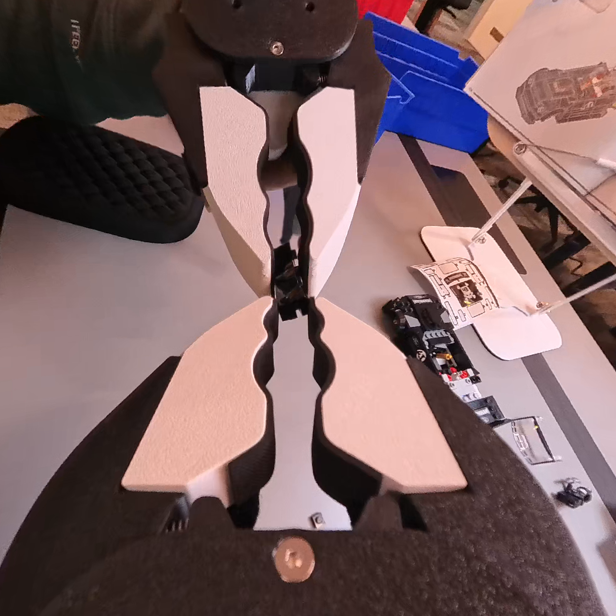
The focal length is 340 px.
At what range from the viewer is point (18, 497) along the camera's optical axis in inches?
7.42

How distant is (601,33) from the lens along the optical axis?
336 mm

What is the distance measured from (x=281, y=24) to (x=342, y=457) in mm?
167

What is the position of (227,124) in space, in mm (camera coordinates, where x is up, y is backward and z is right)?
(76, -143, -34)

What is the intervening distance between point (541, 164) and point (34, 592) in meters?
0.47

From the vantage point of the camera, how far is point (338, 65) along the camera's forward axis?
0.497 feet

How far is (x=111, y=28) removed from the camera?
0.23m

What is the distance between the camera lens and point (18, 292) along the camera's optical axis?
0.25 m

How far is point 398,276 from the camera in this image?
1.458 feet

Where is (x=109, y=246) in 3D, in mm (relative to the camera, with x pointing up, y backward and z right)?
(55, -304, -184)

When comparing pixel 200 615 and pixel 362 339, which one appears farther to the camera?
pixel 362 339

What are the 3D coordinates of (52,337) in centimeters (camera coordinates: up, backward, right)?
(-2.3, -24.4, -19.3)

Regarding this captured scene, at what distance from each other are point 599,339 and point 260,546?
8.610 feet

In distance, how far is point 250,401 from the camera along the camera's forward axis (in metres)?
0.08

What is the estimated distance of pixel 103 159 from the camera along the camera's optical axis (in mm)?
331

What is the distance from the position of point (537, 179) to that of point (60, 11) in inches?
17.59

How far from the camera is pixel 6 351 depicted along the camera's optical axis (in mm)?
227

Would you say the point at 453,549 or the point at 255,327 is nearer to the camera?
the point at 453,549

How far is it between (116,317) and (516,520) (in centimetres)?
29.1

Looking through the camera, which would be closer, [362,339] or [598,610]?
[598,610]

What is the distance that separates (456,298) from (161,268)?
1.171ft
